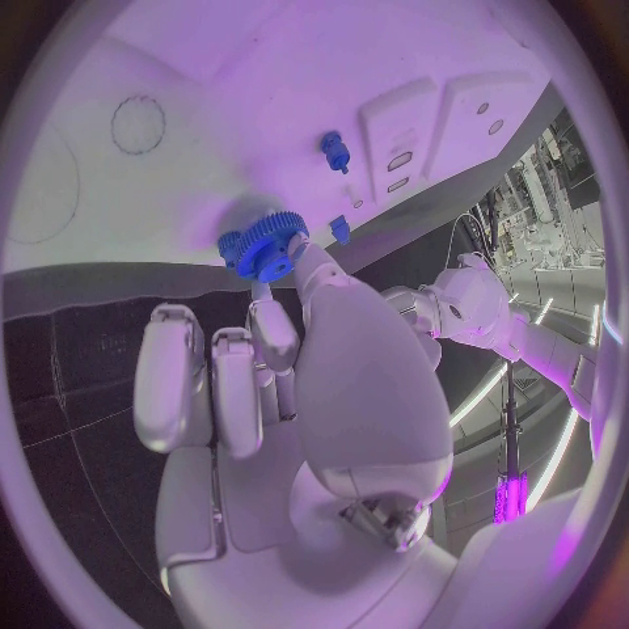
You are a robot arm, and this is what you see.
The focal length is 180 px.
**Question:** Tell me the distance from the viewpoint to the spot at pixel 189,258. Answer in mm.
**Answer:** 136 mm

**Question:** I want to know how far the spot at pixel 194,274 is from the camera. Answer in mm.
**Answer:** 165 mm

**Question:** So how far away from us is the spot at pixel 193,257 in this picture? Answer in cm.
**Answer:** 13.7 cm

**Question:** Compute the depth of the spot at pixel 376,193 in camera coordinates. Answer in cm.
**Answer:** 15.7 cm

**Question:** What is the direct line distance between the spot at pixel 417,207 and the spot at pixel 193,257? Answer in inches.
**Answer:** 13.1 in

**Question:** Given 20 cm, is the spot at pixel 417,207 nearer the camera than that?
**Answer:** nope

